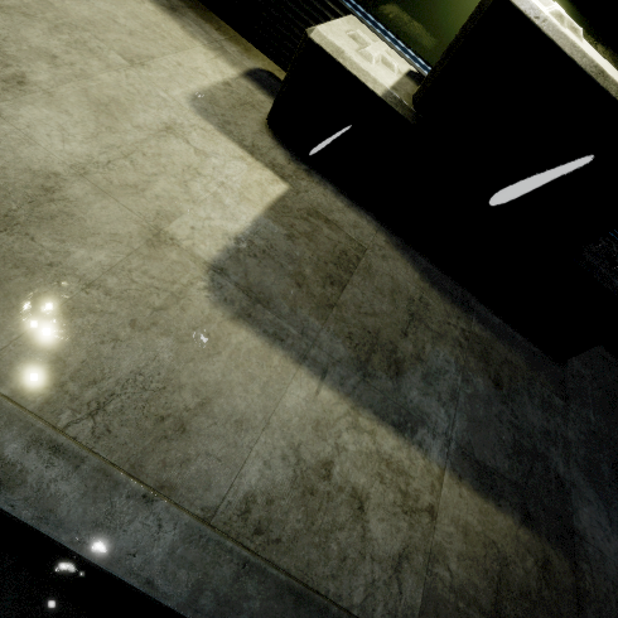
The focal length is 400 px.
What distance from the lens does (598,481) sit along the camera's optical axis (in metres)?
3.44

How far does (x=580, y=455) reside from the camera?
3.51m

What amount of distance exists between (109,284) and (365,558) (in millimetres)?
2083

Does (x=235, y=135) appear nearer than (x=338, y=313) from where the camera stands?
No

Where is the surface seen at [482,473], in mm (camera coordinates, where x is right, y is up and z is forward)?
(1277, -1207, 2884)

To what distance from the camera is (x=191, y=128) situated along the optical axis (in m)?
3.39

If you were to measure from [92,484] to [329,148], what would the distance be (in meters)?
3.15

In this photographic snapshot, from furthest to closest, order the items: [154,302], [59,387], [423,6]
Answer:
1. [423,6]
2. [154,302]
3. [59,387]

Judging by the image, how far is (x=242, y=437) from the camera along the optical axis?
226 cm

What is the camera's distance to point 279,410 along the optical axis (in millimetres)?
2434

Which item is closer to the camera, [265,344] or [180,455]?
[180,455]

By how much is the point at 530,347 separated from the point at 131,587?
3.89 metres

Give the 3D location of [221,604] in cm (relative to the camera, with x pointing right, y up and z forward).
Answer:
(-38, -129, 181)

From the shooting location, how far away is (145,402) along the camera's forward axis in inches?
83.9

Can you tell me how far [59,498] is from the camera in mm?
1769

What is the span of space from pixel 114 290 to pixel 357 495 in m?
1.83

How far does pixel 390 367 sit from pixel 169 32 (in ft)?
12.5

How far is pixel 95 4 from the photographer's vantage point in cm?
366

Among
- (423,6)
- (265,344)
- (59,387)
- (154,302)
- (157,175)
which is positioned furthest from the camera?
(423,6)

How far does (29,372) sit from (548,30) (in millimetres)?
3650

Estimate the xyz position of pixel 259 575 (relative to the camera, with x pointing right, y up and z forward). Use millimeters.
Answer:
(-226, -1249, 1929)

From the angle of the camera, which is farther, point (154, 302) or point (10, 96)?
point (10, 96)

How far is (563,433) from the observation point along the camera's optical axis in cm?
356
